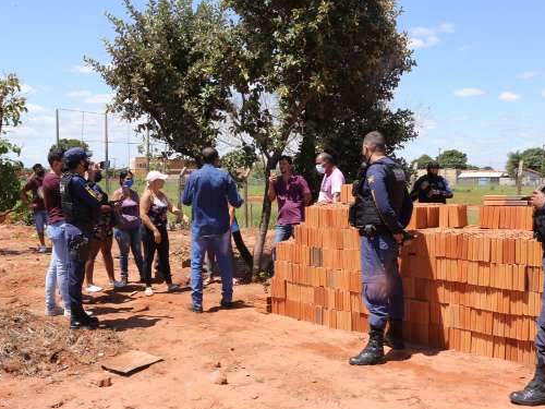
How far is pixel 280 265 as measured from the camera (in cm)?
655

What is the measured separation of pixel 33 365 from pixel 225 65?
15.6ft

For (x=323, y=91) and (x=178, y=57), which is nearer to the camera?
(x=323, y=91)

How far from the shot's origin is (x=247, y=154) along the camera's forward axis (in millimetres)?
8434

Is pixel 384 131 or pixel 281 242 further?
pixel 384 131

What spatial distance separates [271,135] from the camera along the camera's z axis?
26.0 ft

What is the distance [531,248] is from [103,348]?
3898 mm

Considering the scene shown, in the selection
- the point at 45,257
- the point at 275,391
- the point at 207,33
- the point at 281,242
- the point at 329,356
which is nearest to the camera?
the point at 275,391

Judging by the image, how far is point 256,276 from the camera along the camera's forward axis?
28.8 ft

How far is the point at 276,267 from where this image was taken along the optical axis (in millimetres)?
6603

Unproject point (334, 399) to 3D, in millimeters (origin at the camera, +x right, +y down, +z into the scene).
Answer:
(447, 1415, 4097)

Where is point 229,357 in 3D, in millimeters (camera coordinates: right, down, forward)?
(-386, 1370, 5073)

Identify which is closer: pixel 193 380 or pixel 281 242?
pixel 193 380

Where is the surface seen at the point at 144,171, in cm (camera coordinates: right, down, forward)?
(-401, -102, 1776)

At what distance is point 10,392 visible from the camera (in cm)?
438

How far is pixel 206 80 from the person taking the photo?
850cm

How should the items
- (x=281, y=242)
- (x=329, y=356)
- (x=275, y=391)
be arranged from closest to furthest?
(x=275, y=391), (x=329, y=356), (x=281, y=242)

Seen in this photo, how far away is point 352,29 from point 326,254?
309 cm

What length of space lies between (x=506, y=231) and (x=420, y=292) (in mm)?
958

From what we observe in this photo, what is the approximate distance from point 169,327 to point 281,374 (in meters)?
1.80

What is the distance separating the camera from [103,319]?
638 centimetres

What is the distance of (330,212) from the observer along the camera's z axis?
235 inches

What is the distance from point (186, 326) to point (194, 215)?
4.33 feet
